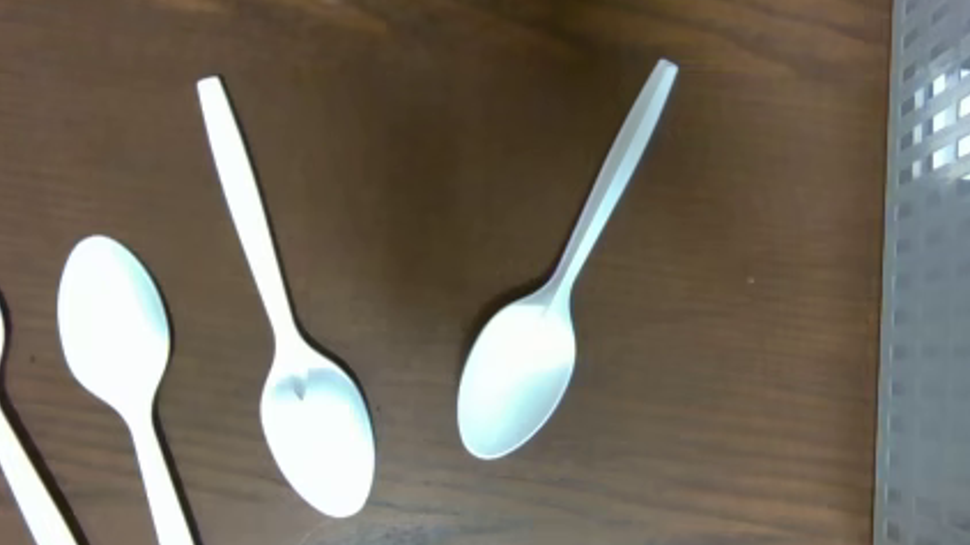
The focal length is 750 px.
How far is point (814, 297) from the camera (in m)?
0.297
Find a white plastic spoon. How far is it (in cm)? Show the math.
Position in the image: (316, 417)
Opposite edges: (202, 81), (346, 513)
Apparent span = √((346 - 202)² + (513 - 81)²) = 455 px
Real span ≈ 17.0 cm
Distance from the camera = focal length · real span / apparent span = 750 · 17.0 / 455 = 28.0 cm
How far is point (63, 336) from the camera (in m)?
0.270
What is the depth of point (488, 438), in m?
0.282
